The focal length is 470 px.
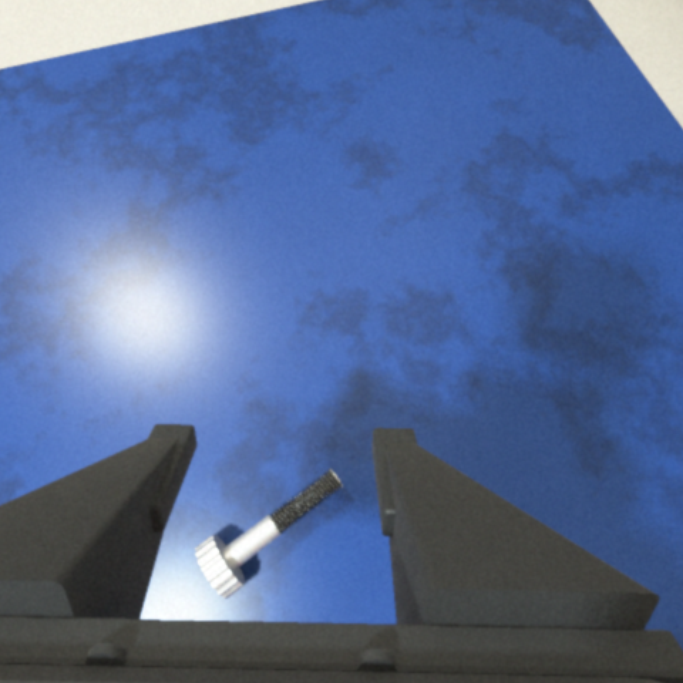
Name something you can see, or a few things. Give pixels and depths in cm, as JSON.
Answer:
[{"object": "bolt", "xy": [231, 557], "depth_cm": 22.7}]

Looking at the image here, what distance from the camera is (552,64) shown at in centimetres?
37.7

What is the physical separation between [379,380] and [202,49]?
293 millimetres

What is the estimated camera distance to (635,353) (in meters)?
0.297

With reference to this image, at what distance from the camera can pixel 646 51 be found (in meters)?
1.272

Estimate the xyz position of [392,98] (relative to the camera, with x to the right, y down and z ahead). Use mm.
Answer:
(37, -181, 357)

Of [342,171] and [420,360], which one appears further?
[342,171]

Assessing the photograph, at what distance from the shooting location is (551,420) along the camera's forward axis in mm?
280

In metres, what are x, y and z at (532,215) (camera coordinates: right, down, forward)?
(0.130, -0.086, 0.328)

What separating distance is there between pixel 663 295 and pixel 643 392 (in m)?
0.069

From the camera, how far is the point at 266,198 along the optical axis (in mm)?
321

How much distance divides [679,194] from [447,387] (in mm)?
223

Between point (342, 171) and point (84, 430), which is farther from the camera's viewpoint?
point (342, 171)

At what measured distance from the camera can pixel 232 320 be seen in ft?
0.950

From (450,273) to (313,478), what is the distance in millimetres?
155

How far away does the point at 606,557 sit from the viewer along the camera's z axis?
0.256 metres

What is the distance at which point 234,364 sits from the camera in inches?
11.03
